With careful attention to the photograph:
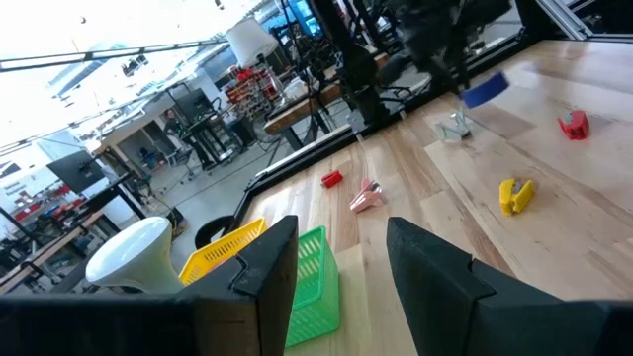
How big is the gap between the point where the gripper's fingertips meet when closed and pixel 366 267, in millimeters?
285

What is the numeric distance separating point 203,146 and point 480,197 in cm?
474.6

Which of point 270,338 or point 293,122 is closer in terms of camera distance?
point 270,338

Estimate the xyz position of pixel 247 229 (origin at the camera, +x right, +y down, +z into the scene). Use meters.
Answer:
(-0.116, 0.079, 0.522)

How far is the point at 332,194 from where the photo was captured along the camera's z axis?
1.972 feet

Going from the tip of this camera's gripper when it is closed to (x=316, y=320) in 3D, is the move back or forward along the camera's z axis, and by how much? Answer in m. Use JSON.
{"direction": "forward", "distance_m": 0.201}

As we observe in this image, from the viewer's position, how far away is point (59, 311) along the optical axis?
34 millimetres

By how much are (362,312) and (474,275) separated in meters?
0.28

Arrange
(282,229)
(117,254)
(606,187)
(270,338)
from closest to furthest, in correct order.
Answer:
(270,338) < (282,229) < (606,187) < (117,254)

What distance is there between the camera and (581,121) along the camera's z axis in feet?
1.18

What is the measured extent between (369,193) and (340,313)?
0.657 feet

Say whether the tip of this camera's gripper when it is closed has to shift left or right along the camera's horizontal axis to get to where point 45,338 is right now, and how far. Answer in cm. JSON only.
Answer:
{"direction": "left", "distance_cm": 4.0}

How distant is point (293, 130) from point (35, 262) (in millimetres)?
2867

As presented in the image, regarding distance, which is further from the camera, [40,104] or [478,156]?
[40,104]

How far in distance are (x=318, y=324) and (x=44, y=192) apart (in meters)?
4.38

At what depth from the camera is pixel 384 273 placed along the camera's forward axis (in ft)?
1.16

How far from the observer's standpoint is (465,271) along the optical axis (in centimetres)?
6.8

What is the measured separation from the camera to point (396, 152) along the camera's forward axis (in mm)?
600

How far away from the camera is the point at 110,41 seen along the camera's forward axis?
4190mm

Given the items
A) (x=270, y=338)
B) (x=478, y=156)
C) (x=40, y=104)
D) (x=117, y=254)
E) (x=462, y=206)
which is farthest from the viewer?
(x=40, y=104)

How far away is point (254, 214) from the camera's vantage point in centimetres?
73.6

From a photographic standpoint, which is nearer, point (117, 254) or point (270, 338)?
point (270, 338)

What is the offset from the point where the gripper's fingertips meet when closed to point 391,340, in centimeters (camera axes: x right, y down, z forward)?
(5.3, 12.1, 17.1)

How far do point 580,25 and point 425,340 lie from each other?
28.99 inches

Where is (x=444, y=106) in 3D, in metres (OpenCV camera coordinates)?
(0.261, -0.156, 0.663)

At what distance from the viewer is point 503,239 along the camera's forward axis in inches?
11.97

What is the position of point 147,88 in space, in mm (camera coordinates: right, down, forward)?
(-2452, -1328, 4554)
